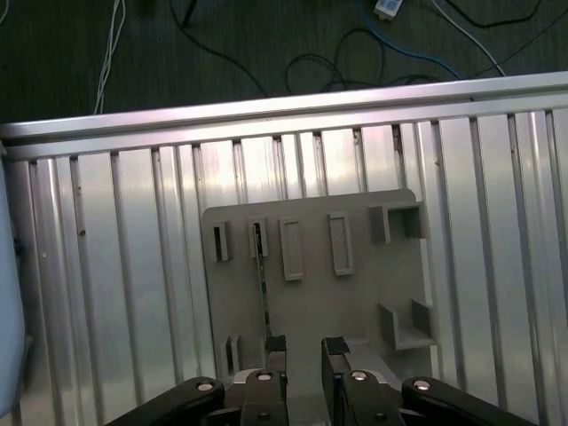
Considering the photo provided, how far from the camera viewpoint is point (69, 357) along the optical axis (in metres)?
0.337

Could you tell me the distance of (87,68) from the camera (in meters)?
1.169

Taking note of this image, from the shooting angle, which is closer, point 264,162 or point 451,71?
point 264,162

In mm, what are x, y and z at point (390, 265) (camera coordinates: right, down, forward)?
(104, 46, 341)

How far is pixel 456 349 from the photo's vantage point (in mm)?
351

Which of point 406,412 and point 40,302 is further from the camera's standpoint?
point 40,302

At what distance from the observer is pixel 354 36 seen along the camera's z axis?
3.916ft

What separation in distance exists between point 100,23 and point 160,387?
1272mm

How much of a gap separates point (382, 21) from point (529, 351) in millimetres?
1176

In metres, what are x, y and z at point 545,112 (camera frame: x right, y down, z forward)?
(0.270, -0.109, 0.356)

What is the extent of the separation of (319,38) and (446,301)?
1090 millimetres

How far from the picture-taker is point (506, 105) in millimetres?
351

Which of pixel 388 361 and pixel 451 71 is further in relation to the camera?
pixel 451 71

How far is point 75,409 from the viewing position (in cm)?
33.7

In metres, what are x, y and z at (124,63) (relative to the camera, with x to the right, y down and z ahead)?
(-0.530, -0.520, 1.169)

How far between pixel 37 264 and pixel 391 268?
344 millimetres

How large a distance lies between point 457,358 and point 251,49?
44.39 inches

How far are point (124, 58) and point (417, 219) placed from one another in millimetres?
1205

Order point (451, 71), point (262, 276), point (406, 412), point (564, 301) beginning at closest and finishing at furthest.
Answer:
1. point (406, 412)
2. point (262, 276)
3. point (564, 301)
4. point (451, 71)

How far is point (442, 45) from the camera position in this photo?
1.207 metres

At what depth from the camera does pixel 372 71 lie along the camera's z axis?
1.196 m

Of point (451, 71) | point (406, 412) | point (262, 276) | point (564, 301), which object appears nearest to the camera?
point (406, 412)

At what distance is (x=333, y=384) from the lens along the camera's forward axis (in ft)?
0.380
